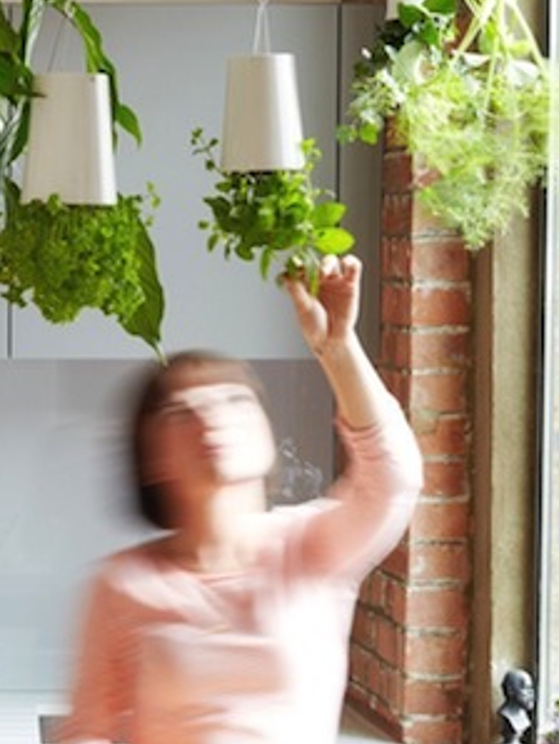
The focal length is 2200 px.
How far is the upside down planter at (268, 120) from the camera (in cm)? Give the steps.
Edge pixels: (262, 52), (262, 172)
True size ≈ 14.8 cm
Size in the image = 172 − 52 = 120 px
Depth = focal length × true size ÷ size in the image = 2200 × 14.8 ÷ 120 = 271.3 cm
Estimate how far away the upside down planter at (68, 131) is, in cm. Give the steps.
Edge pixels: (68, 72), (68, 205)
True size ≈ 13.0 cm
Size in the image = 205 − 72 = 133 px
Depth = focal length × true size ÷ size in the image = 2200 × 13.0 ÷ 133 = 215.0 cm
